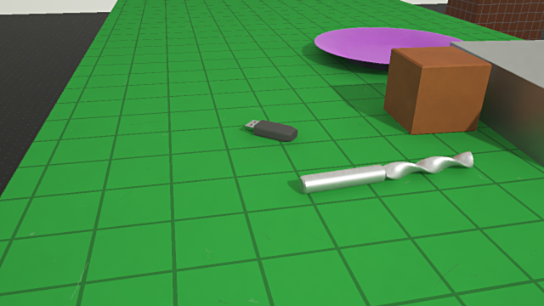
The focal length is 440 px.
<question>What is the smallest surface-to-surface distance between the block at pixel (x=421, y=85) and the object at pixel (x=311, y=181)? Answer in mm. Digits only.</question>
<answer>51</answer>
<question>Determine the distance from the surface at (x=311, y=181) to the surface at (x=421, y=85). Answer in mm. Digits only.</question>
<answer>133</answer>
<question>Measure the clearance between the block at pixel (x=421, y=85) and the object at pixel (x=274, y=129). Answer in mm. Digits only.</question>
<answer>92</answer>
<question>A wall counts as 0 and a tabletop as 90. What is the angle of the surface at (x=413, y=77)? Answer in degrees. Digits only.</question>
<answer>0</answer>
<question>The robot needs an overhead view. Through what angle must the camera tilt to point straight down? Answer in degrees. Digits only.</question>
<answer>63</answer>
